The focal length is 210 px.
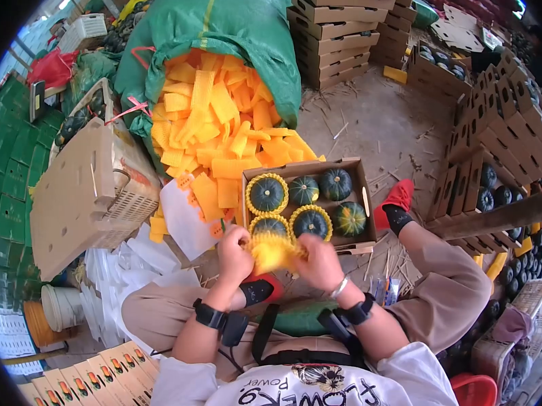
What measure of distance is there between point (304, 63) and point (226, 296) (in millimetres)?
862

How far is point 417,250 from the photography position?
414 mm

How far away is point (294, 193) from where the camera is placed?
1.642 ft

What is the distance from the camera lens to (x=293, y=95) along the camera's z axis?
0.56 metres

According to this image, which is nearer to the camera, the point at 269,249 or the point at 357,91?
the point at 269,249

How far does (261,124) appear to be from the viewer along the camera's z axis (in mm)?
671

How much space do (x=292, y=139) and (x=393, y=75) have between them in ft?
2.37

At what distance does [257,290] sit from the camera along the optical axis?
21.67 inches

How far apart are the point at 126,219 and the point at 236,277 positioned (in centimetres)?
58.7

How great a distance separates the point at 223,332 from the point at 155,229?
0.56 metres

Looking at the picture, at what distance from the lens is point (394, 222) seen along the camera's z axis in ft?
1.72

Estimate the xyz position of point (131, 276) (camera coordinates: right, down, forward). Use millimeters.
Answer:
(-574, 292, 668)

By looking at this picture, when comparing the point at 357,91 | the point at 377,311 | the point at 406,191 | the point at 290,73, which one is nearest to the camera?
the point at 377,311

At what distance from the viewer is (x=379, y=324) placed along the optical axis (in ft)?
0.87

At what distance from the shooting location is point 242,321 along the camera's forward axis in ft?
1.00

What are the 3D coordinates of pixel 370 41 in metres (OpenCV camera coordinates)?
(0.389, -0.668, 0.581)

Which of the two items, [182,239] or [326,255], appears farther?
[182,239]

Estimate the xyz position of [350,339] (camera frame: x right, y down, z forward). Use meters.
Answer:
(0.143, 0.250, 0.300)

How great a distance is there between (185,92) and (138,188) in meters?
0.34

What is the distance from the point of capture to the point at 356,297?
29.6cm

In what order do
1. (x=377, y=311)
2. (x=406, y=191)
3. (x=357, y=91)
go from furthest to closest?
1. (x=357, y=91)
2. (x=406, y=191)
3. (x=377, y=311)

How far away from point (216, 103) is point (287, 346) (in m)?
0.64

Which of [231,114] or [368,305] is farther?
[231,114]
